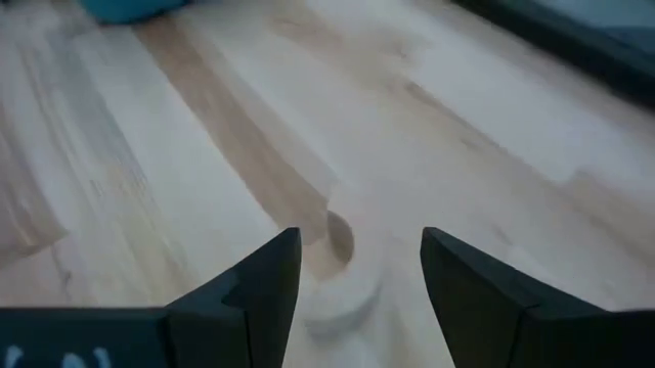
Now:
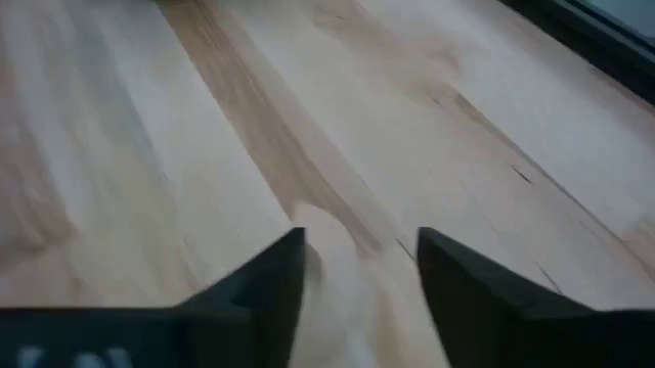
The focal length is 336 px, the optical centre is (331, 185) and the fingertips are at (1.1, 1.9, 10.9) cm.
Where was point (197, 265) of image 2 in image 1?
[184, 263]
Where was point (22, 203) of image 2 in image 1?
[14, 213]
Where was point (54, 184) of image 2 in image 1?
[43, 193]
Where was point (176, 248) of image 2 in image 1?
[164, 249]
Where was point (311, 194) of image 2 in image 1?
[286, 191]
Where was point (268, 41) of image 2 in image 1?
[234, 50]
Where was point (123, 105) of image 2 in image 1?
[104, 119]
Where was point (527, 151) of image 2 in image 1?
[476, 126]
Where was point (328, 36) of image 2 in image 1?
[288, 42]
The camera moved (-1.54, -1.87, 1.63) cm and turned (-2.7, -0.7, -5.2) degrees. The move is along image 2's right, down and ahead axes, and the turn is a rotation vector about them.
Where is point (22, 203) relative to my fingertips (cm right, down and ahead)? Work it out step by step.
Same point in image 1: (14, 213)
Lens distortion: small
With the camera's turn undone = (14, 213) rotated by (2.7, 0.7, 5.2) degrees = (21, 169)
Disparity in y = 169 - 203 = -34 px
Pixels from centre = 169 - 185 = -16 px
Depth = (focal length × move down - pixels from centre × move ahead) / disparity = (336 × (-1.87) - (-16) × 1.63) / (-34) = (-628.32 - (-26.08)) / (-34) = -602.24 / (-34) = 17.7 cm
Right of the camera ≈ -16.6 cm
Down from the camera ≈ 1.0 cm
Offset = (right, down, depth) - fingertips = (-16.6, 1.0, 17.7) - (1.1, 1.9, 10.9) = (-17.7, -0.9, 6.8) cm
If I closed now, would that point be between the fingertips? no
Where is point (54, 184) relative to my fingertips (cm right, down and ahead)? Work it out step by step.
Same point in image 1: (43, 193)
Lens distortion: small
With the camera's turn undone = (43, 193) rotated by (2.7, 0.7, 5.2) degrees = (51, 151)
Disparity in y = 151 - 184 = -33 px
Pixels from centre = 151 - 185 = -34 px
Depth = (focal length × move down - pixels from centre × move ahead) / disparity = (336 × (-1.87) - (-34) × 1.63) / (-33) = (-628.32 - (-55.42)) / (-33) = -572.9 / (-33) = 17.4 cm
Right of the camera ≈ -14.6 cm
Down from the camera ≈ -0.1 cm
Offset = (right, down, depth) - fingertips = (-14.6, -0.1, 17.4) - (1.1, 1.9, 10.9) = (-15.7, -2.0, 6.5) cm
If I closed now, would that point be between the fingertips? no
